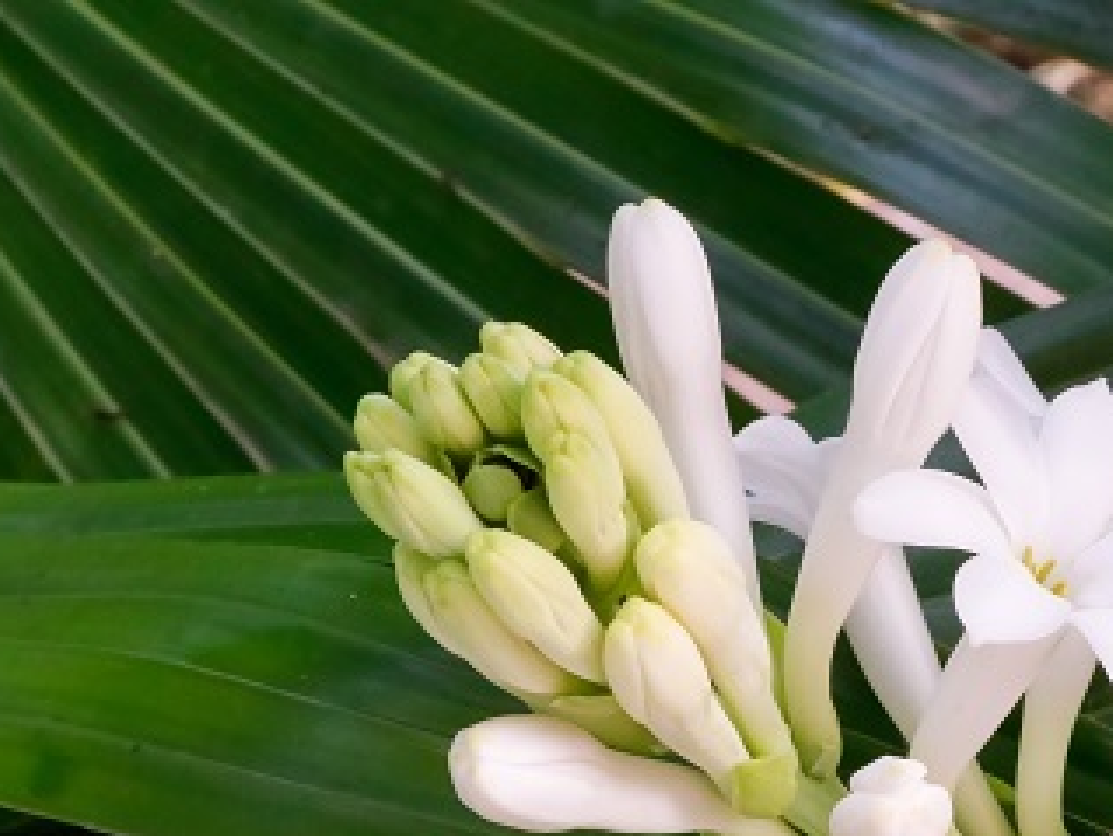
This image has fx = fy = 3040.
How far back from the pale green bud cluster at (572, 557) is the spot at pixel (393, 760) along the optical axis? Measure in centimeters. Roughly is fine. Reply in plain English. Estimated 5 cm.
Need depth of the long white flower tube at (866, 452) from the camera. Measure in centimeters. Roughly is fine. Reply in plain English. I'd estimate 32 cm.
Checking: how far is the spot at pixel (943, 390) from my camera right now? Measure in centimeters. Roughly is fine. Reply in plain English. Close to 32 cm.
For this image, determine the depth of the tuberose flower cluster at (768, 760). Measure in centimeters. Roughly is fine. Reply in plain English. 31 cm or so.
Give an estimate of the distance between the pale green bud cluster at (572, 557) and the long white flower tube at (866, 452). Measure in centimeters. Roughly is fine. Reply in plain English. It's about 3 cm.
